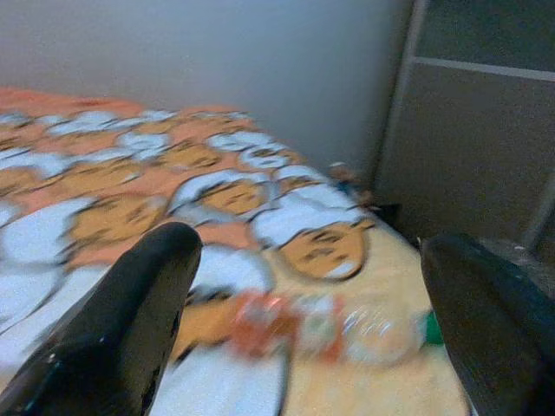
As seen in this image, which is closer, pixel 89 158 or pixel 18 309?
pixel 18 309

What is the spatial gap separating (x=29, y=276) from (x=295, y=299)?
27.7 centimetres

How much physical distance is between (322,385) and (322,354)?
28 mm

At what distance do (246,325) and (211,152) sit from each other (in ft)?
1.674

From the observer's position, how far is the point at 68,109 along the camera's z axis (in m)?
0.936

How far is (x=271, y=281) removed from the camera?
0.383 metres

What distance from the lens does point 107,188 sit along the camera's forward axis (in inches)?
21.88

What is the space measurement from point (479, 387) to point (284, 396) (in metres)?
0.222

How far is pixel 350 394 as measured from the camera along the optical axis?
0.273m

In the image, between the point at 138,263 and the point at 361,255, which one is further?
the point at 361,255

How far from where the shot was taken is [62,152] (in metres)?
0.685

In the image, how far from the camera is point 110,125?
86.1 centimetres

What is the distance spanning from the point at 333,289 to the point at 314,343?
0.293 feet

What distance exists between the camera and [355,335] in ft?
1.057

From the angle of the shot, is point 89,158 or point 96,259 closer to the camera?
point 96,259

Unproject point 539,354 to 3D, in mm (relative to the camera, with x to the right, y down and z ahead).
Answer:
(44, 24, 59)

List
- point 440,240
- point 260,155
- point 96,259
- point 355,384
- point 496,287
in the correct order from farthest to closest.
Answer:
point 260,155 > point 96,259 > point 355,384 > point 440,240 > point 496,287

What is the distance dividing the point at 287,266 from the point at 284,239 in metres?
0.056

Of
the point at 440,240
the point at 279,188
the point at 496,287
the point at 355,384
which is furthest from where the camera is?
the point at 279,188

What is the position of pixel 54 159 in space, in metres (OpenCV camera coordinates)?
(-0.414, -0.093, 0.646)

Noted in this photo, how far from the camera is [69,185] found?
21.91 inches

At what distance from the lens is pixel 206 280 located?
14.68 inches

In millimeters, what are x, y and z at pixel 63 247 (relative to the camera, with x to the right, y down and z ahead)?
(-253, 43, 412)
